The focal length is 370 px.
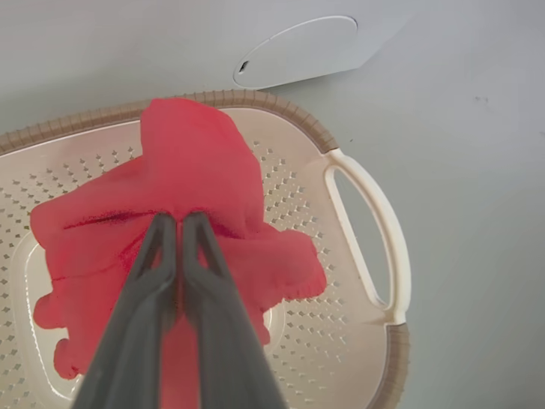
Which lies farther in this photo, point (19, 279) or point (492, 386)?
point (492, 386)

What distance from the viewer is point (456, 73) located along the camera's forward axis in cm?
52.1

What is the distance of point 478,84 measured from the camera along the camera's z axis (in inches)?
20.72

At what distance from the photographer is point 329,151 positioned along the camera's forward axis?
0.293m

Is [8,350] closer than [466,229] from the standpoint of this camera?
Yes

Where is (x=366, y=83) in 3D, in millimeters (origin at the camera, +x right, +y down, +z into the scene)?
(110, -146, 481)

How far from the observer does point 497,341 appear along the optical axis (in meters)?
0.447

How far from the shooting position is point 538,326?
464mm

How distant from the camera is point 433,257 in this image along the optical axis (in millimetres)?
449

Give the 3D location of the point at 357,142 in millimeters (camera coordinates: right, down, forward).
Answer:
(94, -71, 459)

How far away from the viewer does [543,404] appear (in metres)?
0.444

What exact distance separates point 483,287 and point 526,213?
0.110m

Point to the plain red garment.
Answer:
(190,164)

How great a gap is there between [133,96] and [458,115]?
39.7cm

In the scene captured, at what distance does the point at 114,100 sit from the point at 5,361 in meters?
0.223

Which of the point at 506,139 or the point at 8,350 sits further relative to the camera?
the point at 506,139

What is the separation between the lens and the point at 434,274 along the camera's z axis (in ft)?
1.458

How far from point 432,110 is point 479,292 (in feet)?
0.707
